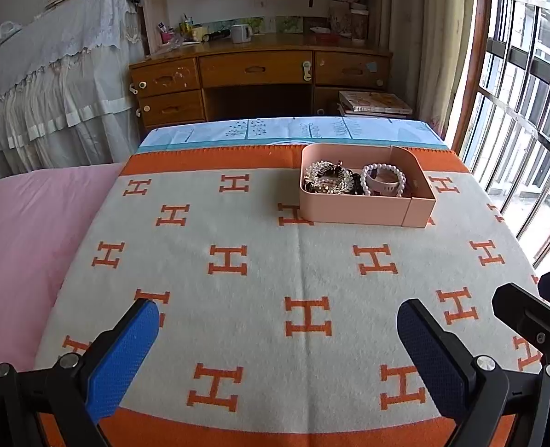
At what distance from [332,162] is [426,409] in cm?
36.9

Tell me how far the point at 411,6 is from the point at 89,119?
1533 mm

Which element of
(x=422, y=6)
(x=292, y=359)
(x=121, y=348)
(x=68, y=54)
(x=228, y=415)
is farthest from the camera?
(x=68, y=54)

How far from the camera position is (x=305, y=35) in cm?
125.3

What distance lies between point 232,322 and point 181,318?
5.6 centimetres

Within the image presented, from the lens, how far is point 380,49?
1019 mm

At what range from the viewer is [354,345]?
0.25 m

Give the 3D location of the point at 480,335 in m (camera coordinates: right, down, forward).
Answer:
(0.224, 0.122, 0.230)

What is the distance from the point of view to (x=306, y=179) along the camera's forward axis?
40.1 cm

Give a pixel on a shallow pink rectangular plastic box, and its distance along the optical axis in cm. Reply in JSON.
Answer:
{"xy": [350, 211], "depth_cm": 34.5}

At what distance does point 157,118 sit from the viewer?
4.051 ft

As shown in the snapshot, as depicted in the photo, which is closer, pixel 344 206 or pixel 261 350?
pixel 261 350

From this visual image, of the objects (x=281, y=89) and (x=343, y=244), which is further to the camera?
(x=281, y=89)

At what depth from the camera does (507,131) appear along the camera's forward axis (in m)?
0.64

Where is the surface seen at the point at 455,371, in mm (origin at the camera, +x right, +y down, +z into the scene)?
(53, 44, 62)

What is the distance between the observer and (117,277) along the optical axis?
0.31m

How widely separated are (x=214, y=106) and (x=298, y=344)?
129.0cm

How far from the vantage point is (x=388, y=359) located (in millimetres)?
231

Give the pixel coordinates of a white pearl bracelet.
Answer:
(385, 181)
